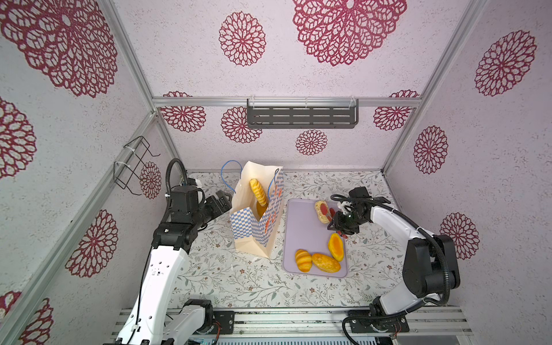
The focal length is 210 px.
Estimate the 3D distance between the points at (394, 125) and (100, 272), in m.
1.357
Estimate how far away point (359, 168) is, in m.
1.279
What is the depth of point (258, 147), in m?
1.163
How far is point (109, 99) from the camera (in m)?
0.725
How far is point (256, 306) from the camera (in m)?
0.794
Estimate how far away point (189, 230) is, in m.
0.503
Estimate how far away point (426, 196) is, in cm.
96.1
